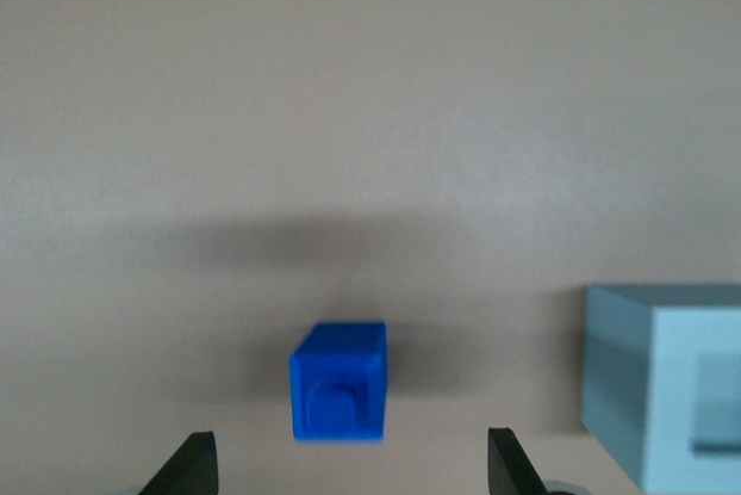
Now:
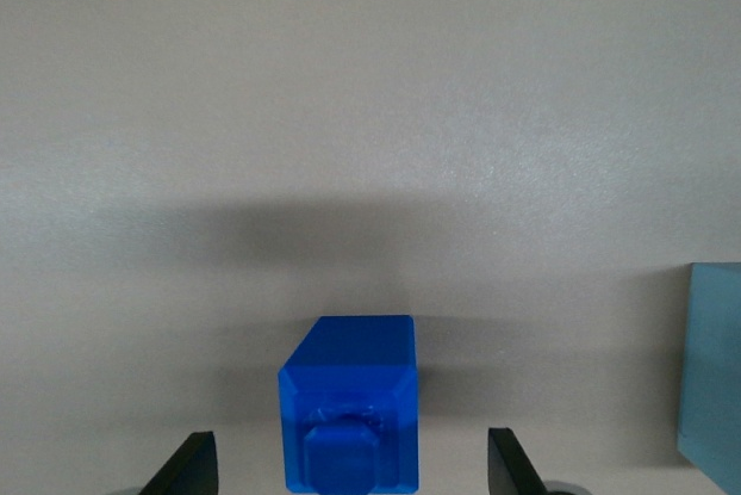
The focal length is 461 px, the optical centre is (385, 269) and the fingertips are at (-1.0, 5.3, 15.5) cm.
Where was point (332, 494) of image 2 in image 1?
[324, 439]
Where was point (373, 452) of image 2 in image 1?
[352, 411]
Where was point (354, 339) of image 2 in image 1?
[341, 335]
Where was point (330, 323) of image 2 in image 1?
[325, 326]
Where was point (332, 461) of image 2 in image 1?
[324, 417]
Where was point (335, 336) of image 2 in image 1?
[329, 335]
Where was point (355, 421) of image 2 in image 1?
[340, 390]
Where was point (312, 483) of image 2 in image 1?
[311, 430]
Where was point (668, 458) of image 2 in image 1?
[573, 427]
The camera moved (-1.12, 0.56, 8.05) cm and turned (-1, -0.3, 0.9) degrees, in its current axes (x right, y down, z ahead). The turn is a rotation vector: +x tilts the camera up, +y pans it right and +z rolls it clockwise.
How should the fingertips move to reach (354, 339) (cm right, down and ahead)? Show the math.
Same point in image 1: (341, 335)
Lens distortion: small
With the camera's turn undone = (341, 335) rotated by (1, 0.3, -0.9) degrees = (345, 327)
Parallax in y = 327 − 339 = -12 px
Pixels from centre = 327 − 269 = 58 px
Depth = (focal length × move down − pixels from centre × move ahead) ÷ parallax = (461 × 0.56 − 58 × 8.05) ÷ (-12) = (258.16 − 466.9) ÷ (-12) = -208.74 ÷ (-12) = 17.4 cm
Right of the camera = (x − centre x) × depth ÷ focal length = (354 − 385) × 17.4 ÷ 461 = -1.2 cm
Down from the camera = (y − centre y) × depth ÷ focal length = (339 − 269) × 17.4 ÷ 461 = 2.6 cm
Offset = (right, down, depth) − fingertips = (-1.2, 2.6, 17.4) − (-1.0, 5.3, 15.5) = (-0.2, -2.7, 1.9) cm
If I closed now, would that point be between the fingertips? no
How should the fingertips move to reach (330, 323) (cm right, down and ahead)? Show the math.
Same point in image 1: (325, 326)
Lens distortion: small
With the camera's turn undone = (325, 326) rotated by (1, 0.3, -0.9) degrees = (328, 319)
Parallax in y = 319 − 323 = -4 px, too small to triangulate
Depth ≈ 20.5 cm
Right of the camera = (x − centre x) × depth ÷ focal length = (330 − 385) × 20.5 ÷ 461 = -2.4 cm
Down from the camera = (y − centre y) × depth ÷ focal length = (323 − 269) × 20.5 ÷ 461 = 2.4 cm
Offset = (right, down, depth) − fingertips = (-2.4, 2.4, 20.5) − (-1.0, 5.3, 15.5) = (-1.4, -2.9, 5.0) cm
If I closed now, would that point be between the fingertips? no
